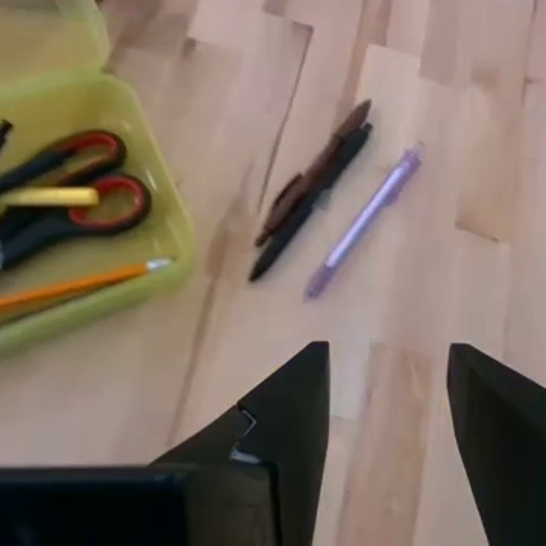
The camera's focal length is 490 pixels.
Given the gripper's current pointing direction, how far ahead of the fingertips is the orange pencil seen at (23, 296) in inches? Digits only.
6.1
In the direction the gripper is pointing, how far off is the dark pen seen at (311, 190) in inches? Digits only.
9.3
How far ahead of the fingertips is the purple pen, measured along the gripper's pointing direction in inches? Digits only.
9.1
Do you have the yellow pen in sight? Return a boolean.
true
